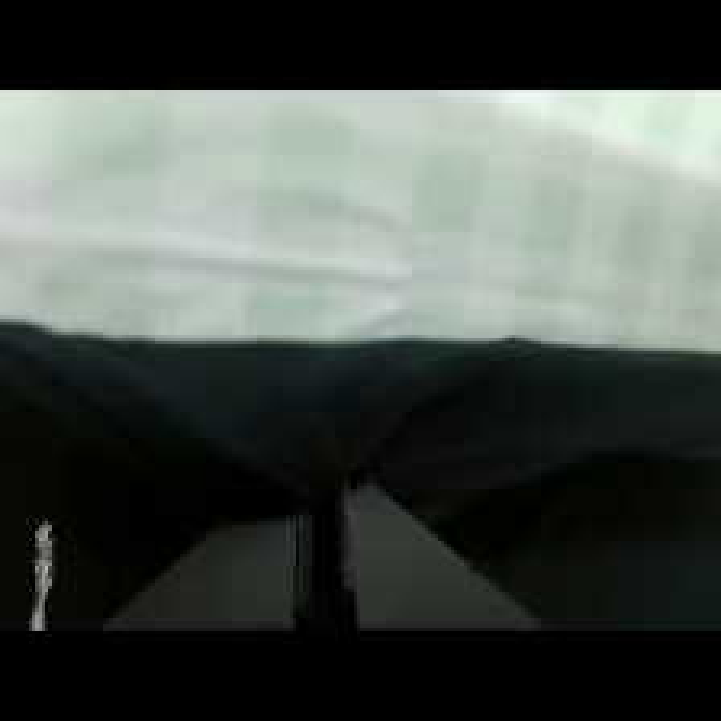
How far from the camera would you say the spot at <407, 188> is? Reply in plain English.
The estimated depth of the spot at <407, 188> from the camera is 0.346 m.
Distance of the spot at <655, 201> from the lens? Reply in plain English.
The spot at <655, 201> sits 0.457 m from the camera.
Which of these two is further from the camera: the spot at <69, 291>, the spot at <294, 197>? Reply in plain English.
Of the spot at <69, 291> and the spot at <294, 197>, the more distant from the viewpoint is the spot at <294, 197>.
